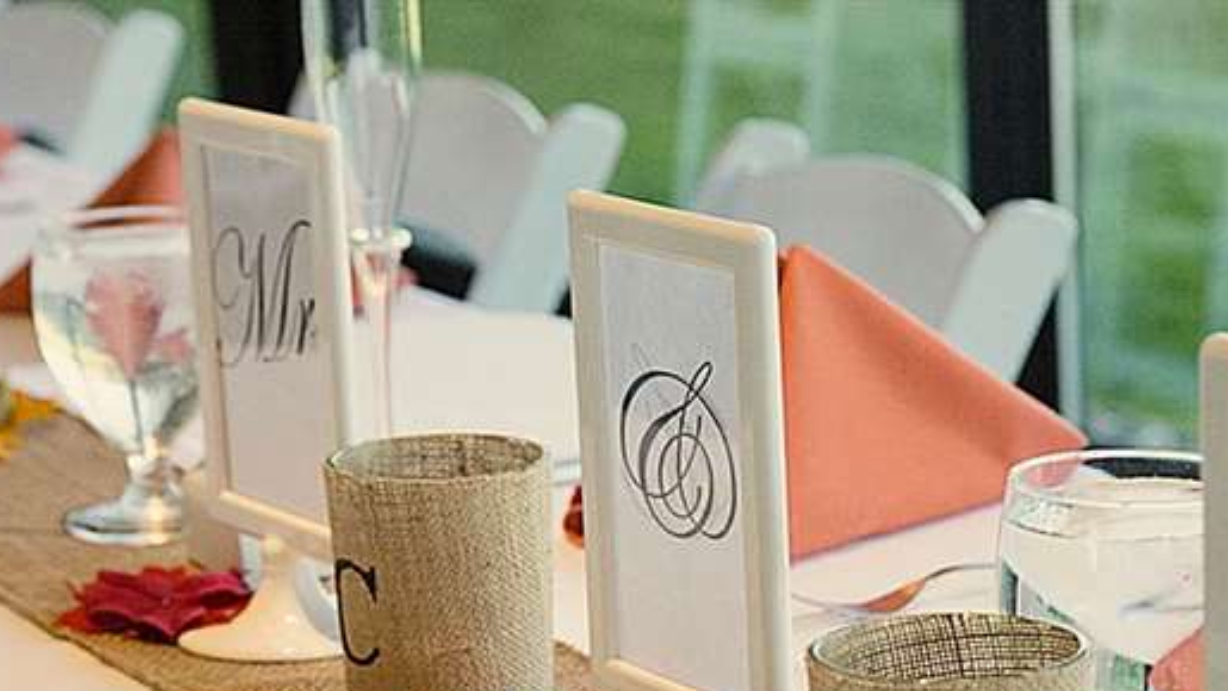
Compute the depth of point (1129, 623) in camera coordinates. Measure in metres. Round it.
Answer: 1.3 metres
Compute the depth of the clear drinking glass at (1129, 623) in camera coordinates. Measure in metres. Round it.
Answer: 1.3 metres
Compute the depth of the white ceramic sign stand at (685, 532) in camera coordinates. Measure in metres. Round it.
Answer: 1.4 metres
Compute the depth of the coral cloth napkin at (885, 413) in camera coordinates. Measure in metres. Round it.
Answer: 1.8 metres
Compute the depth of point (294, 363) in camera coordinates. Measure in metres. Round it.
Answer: 1.6 metres
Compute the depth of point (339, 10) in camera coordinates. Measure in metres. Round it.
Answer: 1.8 metres
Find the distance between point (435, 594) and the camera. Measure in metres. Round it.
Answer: 1.5 metres
